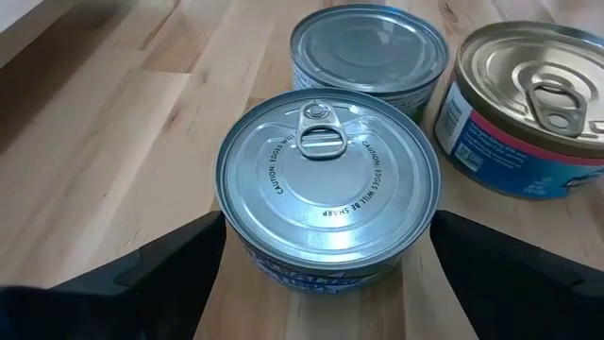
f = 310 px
- To get the green-label tuna tin seen at <327, 171> onto the lid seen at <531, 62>, is the required image direction down or up?
- Up
- From the gripper, is the lid toward the right or left edge of the image?
- Right
- one word, left or right: which side of the lid is the green-label tuna tin seen at <327, 171> on in the picture?
- Left
